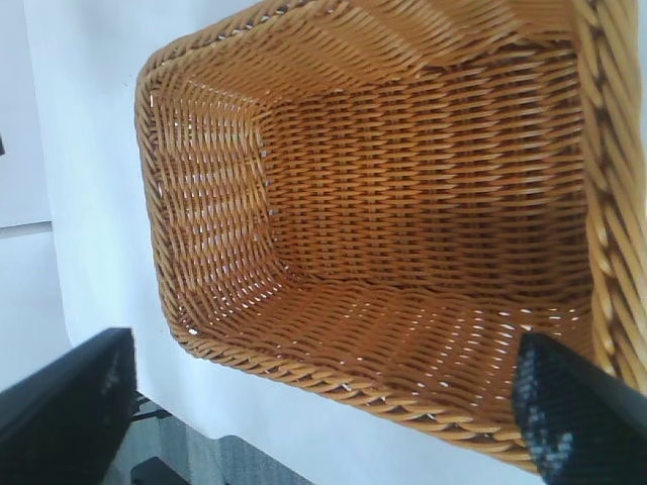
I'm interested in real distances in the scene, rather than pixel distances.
Q: How far do you reckon point [23, 170] is from point [209, 128]?
A: 45 cm
Q: Please give distance of point [72, 150] from point [267, 310].
A: 38 cm
Q: Estimate the depth separation of point [72, 150] relative to point [577, 233].
A: 36 cm
Q: Find the depth of point [267, 310].
A: 34 cm
Q: Could you figure out which of point [209, 128] and point [23, 170] is farther away?
A: Point [23, 170]
Q: Give the depth of point [56, 137] relative to the camera.
A: 62 cm
